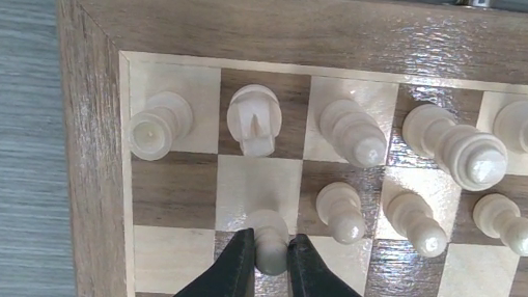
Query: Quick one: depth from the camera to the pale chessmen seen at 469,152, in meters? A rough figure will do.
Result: 0.12 meters
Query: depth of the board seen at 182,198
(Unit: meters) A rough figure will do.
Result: 0.17 meters
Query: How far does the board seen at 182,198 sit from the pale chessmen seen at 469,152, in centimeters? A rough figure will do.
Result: 10 centimeters
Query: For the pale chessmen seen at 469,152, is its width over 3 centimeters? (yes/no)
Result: no
